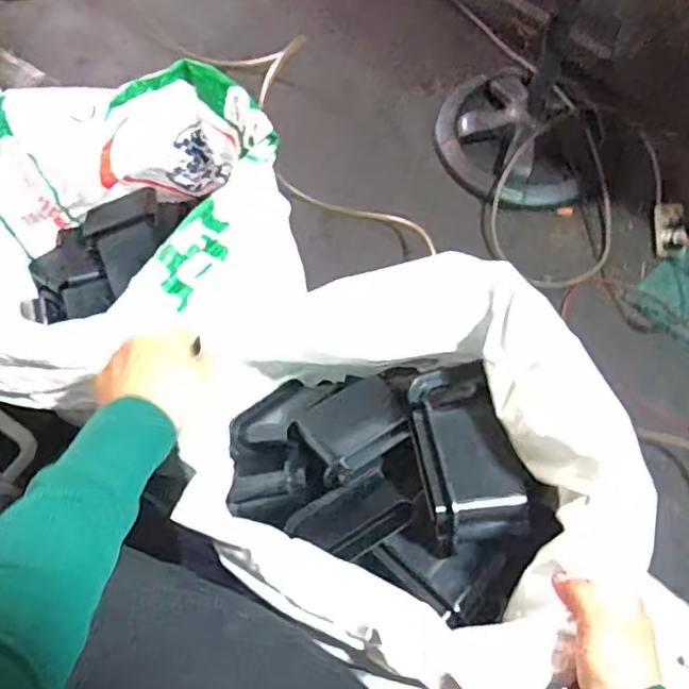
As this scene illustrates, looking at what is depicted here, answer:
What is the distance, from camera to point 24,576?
1.136 feet

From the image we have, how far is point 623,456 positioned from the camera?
47.1 cm

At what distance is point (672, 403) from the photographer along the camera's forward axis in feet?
3.937

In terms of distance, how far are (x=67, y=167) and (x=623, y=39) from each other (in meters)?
1.198

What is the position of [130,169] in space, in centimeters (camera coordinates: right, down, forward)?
(-27.0, -22.0, 80.6)

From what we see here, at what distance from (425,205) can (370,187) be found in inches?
6.13

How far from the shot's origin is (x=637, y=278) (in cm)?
125.5

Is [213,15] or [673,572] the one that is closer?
[673,572]

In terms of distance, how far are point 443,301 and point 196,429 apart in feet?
0.941

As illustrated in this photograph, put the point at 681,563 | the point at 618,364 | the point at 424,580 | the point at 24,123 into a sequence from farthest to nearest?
the point at 618,364
the point at 681,563
the point at 24,123
the point at 424,580

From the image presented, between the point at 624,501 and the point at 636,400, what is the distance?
2.759 ft

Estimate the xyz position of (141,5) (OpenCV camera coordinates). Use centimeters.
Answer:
(-51.7, -86.4, 163.2)

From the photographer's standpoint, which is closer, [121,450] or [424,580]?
[121,450]

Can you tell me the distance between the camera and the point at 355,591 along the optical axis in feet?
1.694

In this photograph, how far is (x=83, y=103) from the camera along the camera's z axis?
0.733 metres

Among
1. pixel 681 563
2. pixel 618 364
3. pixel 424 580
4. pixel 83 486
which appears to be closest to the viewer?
pixel 83 486

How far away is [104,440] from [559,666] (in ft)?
1.077

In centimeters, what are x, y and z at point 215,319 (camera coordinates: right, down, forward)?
(-13.7, -2.7, 68.0)

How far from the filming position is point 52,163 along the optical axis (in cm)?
76.5

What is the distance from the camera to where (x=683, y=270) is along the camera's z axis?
4.157 ft

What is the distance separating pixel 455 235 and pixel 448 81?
442mm

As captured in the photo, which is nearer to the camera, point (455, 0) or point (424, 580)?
point (424, 580)

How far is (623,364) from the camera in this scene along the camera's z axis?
49.12 inches
